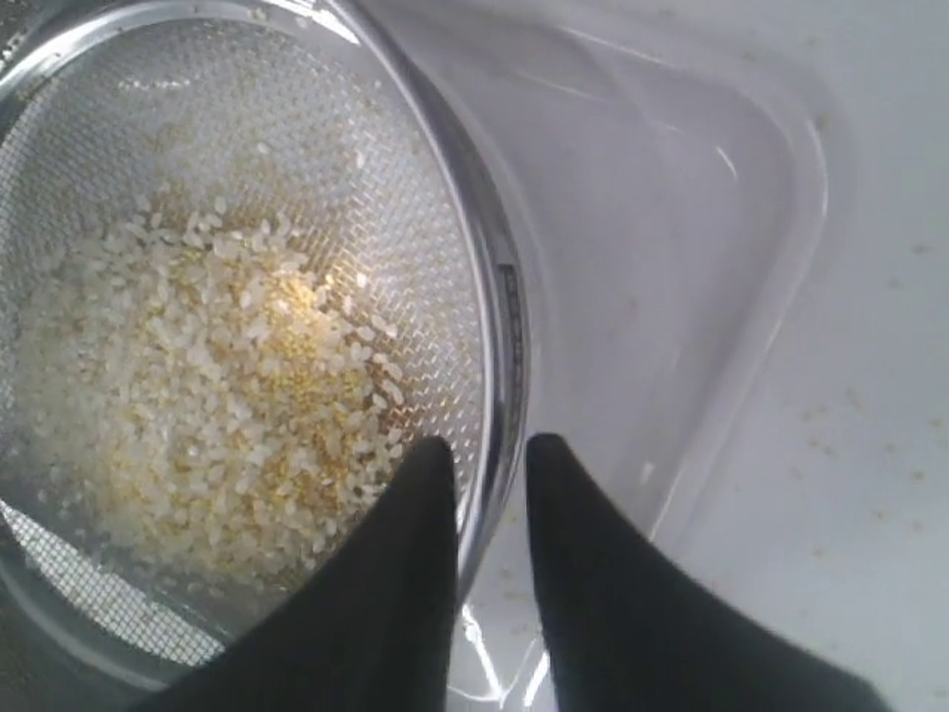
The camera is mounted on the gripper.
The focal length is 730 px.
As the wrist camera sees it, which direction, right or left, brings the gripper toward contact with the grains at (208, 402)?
left

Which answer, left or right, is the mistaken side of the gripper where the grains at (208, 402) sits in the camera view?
right

